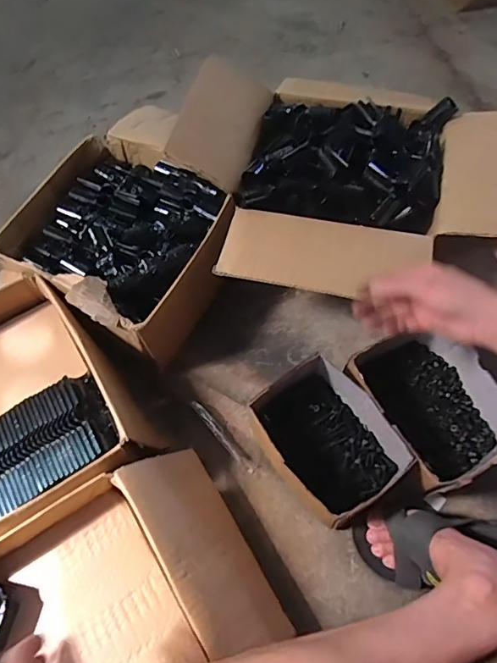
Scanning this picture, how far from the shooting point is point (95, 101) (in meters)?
1.086

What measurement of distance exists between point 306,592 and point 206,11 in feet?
4.034

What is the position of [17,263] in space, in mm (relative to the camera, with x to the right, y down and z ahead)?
(-356, -105, 717)

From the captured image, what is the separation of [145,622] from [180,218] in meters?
0.600

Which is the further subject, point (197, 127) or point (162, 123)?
point (162, 123)

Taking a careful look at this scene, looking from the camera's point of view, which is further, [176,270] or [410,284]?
[176,270]

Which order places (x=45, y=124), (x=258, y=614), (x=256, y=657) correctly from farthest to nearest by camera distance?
1. (x=45, y=124)
2. (x=258, y=614)
3. (x=256, y=657)

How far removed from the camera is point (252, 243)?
706mm

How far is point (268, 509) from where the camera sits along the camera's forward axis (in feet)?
2.214

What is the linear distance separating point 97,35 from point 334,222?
0.907 metres

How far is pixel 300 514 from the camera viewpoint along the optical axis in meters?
0.670

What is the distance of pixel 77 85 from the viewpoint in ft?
3.688

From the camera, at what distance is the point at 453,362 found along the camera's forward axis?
0.728 meters

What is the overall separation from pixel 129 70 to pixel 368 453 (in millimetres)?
1026

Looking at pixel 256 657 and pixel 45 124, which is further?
pixel 45 124

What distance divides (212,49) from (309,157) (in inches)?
24.85

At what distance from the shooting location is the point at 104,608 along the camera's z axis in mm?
554

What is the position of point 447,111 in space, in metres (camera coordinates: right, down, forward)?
(0.330, -0.368, 0.809)

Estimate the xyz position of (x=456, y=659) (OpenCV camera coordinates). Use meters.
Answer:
(0.190, 0.300, 0.448)

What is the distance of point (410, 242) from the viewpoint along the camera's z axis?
706mm

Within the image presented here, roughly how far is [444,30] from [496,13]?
157 millimetres

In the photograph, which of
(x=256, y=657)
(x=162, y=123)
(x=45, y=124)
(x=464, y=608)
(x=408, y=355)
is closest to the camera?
(x=256, y=657)

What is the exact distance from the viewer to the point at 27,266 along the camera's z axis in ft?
2.356
